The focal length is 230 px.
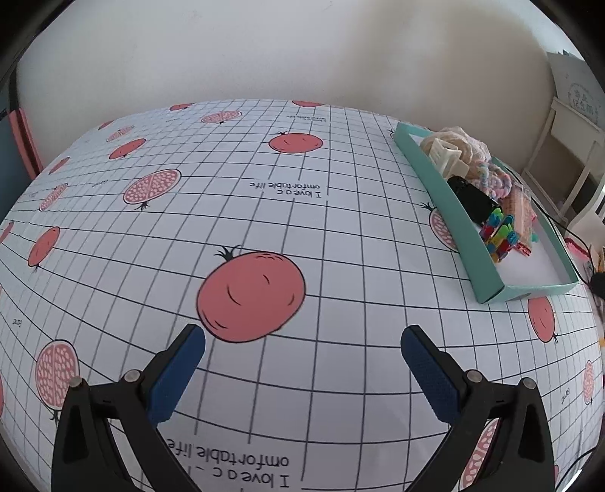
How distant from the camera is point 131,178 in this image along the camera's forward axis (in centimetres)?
21.6

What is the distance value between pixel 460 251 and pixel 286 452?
0.676ft

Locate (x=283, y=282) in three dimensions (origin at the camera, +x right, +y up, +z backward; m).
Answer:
(-0.012, -0.014, -0.149)

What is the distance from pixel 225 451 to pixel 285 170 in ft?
0.78

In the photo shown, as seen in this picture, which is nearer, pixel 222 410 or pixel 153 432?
pixel 153 432

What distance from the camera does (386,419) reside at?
100mm

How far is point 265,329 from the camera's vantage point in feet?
0.43

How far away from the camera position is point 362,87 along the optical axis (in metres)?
0.40

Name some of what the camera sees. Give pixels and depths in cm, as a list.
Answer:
- tray (450, 212): 19.1 cm
- white grid cloth (264, 212): 18.7 cm

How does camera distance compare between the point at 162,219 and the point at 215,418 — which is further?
the point at 162,219

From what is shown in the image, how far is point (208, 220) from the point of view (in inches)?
7.00

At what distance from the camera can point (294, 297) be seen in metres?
0.14

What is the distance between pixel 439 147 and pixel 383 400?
25.8cm

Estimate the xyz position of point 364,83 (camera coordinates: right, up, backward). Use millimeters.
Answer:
(138, 390, -391)

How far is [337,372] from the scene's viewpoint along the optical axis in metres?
0.12

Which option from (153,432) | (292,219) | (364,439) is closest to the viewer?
(153,432)

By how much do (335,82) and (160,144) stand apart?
0.38m

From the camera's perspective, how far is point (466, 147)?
205 mm
